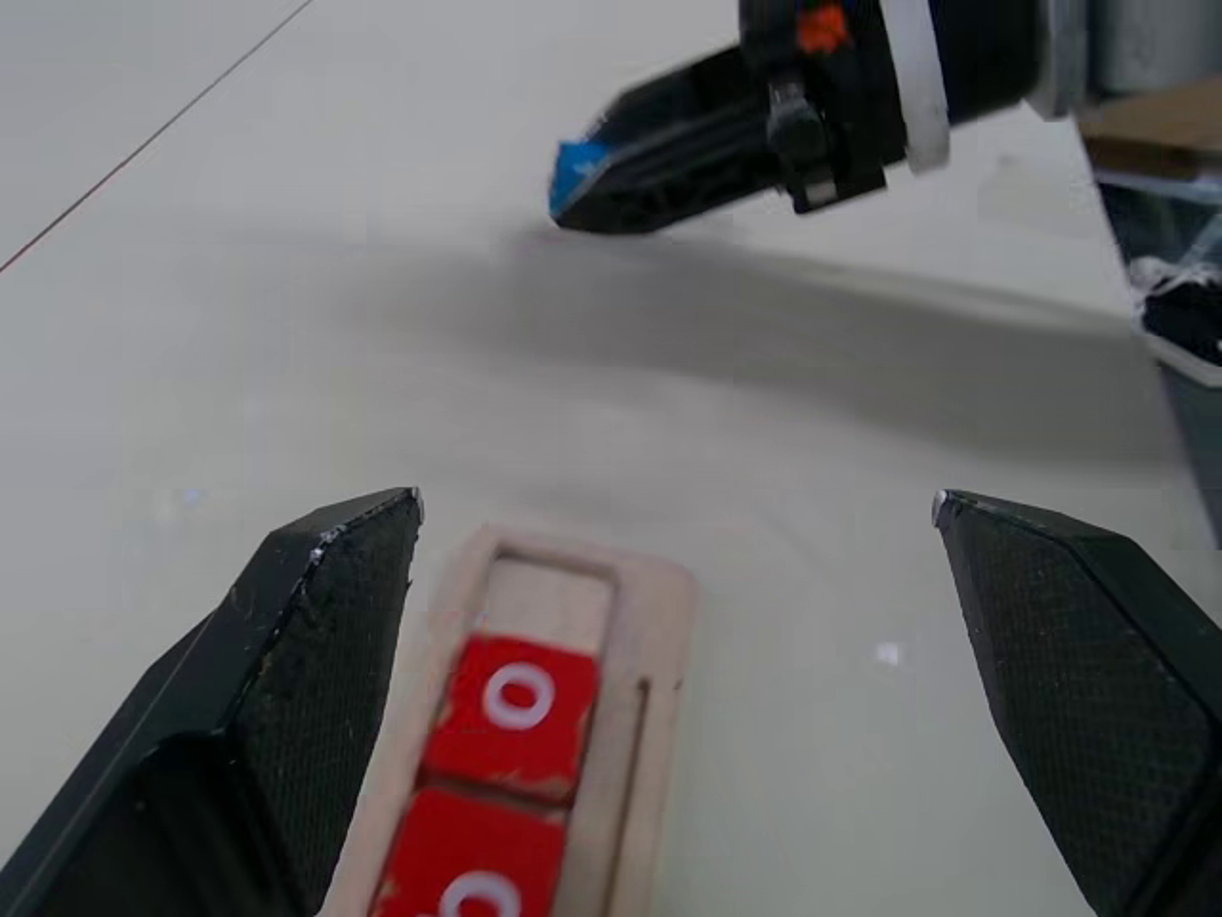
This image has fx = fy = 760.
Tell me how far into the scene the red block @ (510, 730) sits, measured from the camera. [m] 0.158
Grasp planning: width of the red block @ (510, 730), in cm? 3.1
